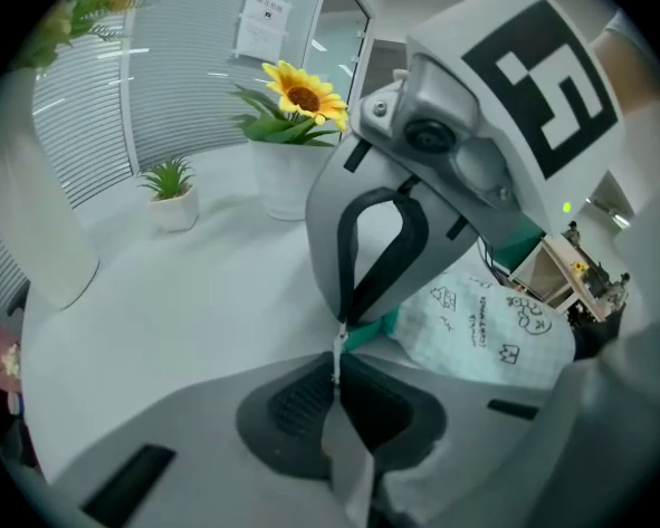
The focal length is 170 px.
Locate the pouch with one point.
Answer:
(485, 330)

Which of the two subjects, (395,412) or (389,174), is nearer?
(395,412)

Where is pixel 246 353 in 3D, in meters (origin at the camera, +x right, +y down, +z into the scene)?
(-0.057, 0.060, 0.100)

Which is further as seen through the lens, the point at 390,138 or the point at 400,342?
the point at 400,342

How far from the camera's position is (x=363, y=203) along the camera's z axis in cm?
9.4

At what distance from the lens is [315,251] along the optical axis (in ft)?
0.35

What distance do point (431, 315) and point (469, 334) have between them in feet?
0.13

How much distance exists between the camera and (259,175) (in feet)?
0.58

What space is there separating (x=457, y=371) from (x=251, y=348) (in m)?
0.14

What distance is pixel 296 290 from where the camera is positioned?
14.5 centimetres

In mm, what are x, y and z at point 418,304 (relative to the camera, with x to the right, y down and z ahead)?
(71, 32, 123)

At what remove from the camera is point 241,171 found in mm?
348

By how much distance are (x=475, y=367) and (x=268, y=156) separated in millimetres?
257

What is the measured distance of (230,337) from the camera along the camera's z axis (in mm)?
105

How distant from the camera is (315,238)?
105 millimetres

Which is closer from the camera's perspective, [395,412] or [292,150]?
[395,412]

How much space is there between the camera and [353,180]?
0.300 ft

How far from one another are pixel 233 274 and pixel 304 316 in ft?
0.26
